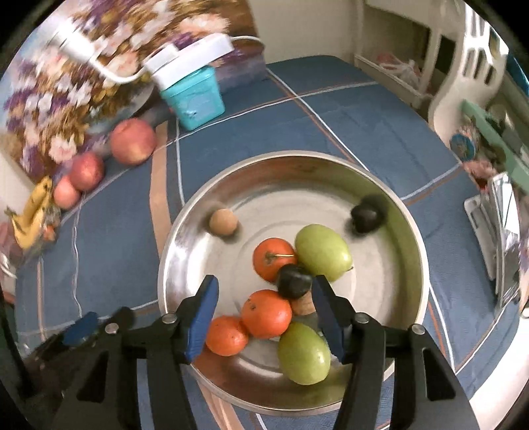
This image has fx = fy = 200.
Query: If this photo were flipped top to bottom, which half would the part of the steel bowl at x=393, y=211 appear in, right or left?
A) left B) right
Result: B)
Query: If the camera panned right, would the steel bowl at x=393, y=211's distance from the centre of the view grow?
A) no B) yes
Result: A)
